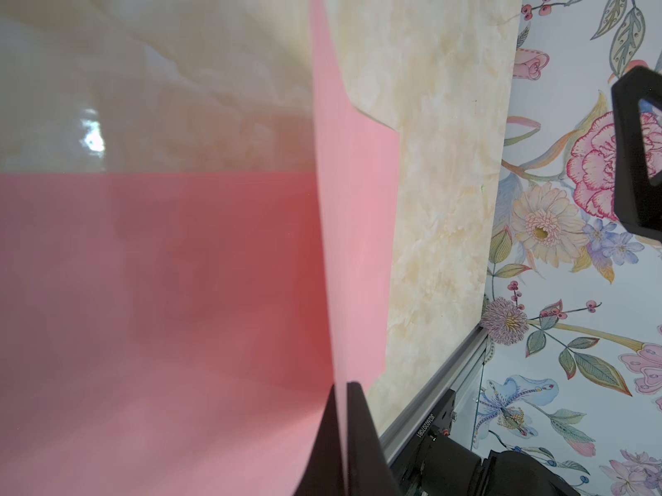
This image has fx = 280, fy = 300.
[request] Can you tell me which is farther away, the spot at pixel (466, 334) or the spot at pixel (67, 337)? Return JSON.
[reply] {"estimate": "spot at pixel (466, 334)"}
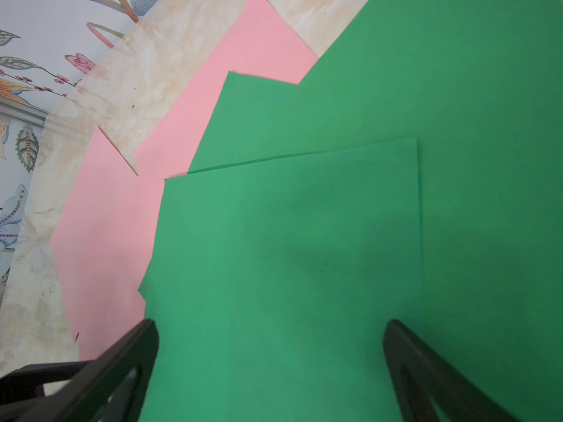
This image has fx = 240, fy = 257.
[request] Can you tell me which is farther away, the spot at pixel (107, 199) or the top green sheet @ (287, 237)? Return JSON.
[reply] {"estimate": "spot at pixel (107, 199)"}
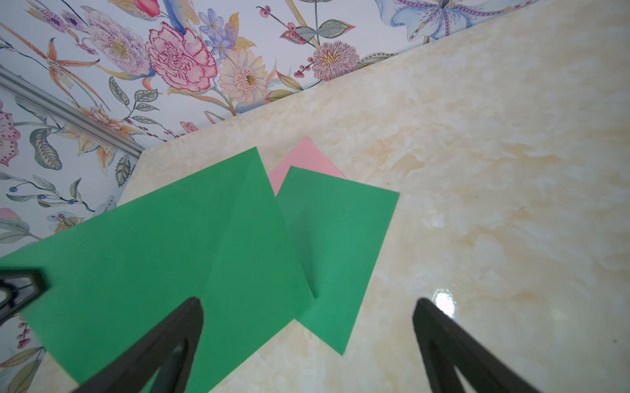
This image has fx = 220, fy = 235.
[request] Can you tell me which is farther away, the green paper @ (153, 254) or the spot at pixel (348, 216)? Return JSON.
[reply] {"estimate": "spot at pixel (348, 216)"}
